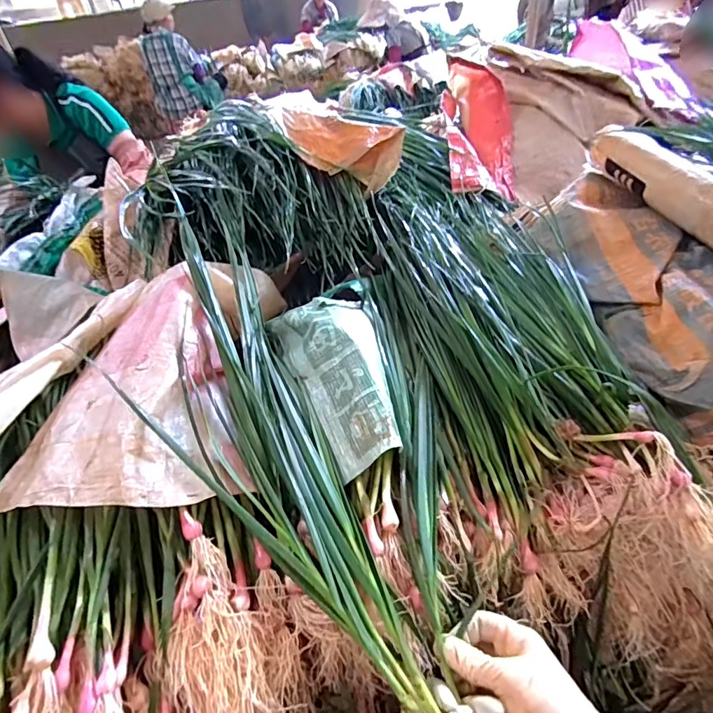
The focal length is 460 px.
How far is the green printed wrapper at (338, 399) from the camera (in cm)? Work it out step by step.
Endpoints: (307, 304), (383, 454)
True span ≈ 18.9 cm
Apparent span = sqrt((383 - 307)^2 + (454 - 304)^2) = 168 px
Distance from the camera = focal length * true span / apparent span = 460 * 18.9 / 168 = 51.8 cm
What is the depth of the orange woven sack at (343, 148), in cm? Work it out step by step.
Endpoints: (264, 101), (402, 154)
True span ≈ 25.2 cm
Apparent span = sqrt((402 - 264)^2 + (154 - 101)^2) = 148 px
Distance from the camera = focal length * true span / apparent span = 460 * 25.2 / 148 = 78.3 cm
